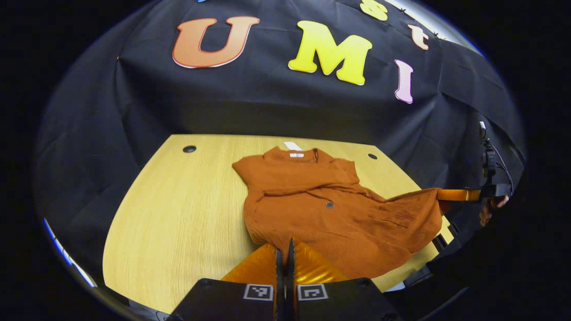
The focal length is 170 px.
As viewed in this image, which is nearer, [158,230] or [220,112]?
[158,230]

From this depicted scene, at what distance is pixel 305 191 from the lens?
1.268 ft

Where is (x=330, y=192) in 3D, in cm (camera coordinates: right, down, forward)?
(11.4, 9.0, 39.7)

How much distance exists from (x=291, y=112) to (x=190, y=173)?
1.484 ft

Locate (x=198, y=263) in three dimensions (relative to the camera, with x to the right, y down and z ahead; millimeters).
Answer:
(-140, 181, 186)

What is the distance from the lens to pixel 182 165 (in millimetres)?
417

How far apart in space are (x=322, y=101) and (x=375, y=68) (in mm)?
331

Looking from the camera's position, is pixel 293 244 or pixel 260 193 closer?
pixel 293 244

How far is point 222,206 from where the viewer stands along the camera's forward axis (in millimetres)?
313

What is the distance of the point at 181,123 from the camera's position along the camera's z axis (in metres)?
0.58

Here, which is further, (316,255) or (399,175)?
(399,175)

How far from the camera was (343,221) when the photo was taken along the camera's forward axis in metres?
0.31

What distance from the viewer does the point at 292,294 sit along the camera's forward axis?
56 millimetres

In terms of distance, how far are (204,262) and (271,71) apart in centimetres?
64.3

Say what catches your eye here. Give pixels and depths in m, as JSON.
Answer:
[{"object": "pale wooden table", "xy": [180, 216], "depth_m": 0.262}, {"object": "rust-orange ribbed knit garment", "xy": [319, 206], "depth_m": 0.347}]

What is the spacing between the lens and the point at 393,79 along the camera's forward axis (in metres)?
0.60

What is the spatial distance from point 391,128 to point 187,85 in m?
1.00

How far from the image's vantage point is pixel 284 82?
0.55m
